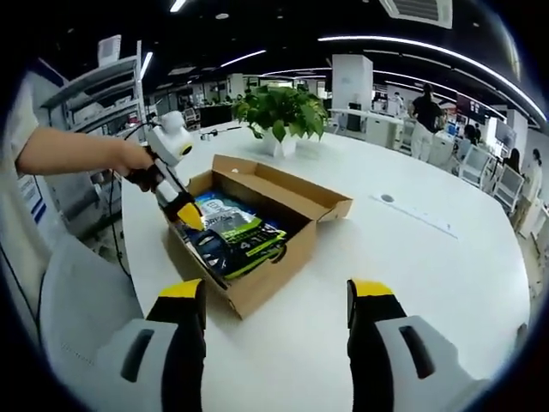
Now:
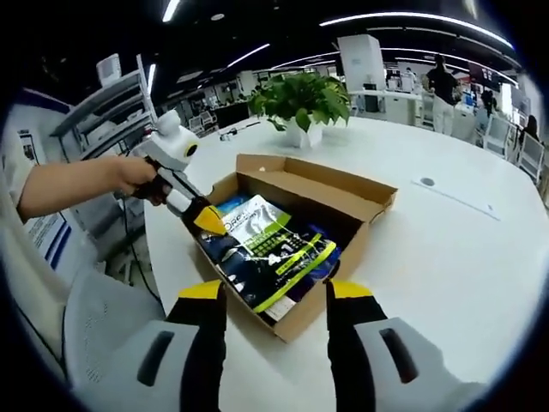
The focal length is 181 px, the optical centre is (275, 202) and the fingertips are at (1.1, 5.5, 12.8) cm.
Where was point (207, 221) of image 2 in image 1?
[188, 215]
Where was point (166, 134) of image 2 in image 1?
[169, 131]
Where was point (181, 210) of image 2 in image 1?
[168, 200]
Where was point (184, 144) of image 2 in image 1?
[182, 144]
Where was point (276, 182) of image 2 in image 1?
[246, 182]
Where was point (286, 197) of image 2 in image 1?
[253, 196]
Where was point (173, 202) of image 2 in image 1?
[163, 191]
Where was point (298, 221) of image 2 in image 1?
[259, 216]
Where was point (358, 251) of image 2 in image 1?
[306, 248]
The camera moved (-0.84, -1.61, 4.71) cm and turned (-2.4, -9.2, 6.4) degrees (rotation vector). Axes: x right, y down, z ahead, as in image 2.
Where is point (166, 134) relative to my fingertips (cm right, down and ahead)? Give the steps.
Match in image 1: (169, 131)
Lens distortion: too large to triangulate
Depth ≈ 21.0 cm
Right of the camera ≈ -15.4 cm
Down from the camera ≈ -9.7 cm
Offset = (right, down, depth) − fingertips = (-15.4, -9.7, 21.0) − (1.1, 5.5, 12.8) = (-16.5, -15.2, 8.2) cm
If I closed now, would that point be between the fingertips? no
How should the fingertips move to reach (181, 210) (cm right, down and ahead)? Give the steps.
Match in image 1: (168, 200)
Lens distortion: too large to triangulate
Depth ≈ 22.1 cm
Right of the camera ≈ -12.7 cm
Down from the camera ≈ 1.1 cm
Offset = (right, down, depth) − fingertips = (-12.7, 1.1, 22.1) − (1.1, 5.5, 12.8) = (-13.8, -4.4, 9.3) cm
If I closed now, would that point be between the fingertips? no
